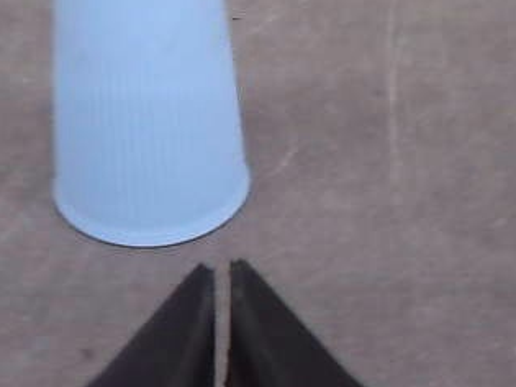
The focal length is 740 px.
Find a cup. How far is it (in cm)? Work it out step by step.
Position in the image: (149, 163)
Edges: (54, 81), (235, 81)
Span in pixels = 235 - 54 = 181 px
True span ~ 6.8 cm
Distance from the camera = focal length * true span / span in pixels = 740 * 6.8 / 181 = 27.8 cm
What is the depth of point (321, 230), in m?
0.29
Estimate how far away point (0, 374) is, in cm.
23.8
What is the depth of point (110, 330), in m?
0.25
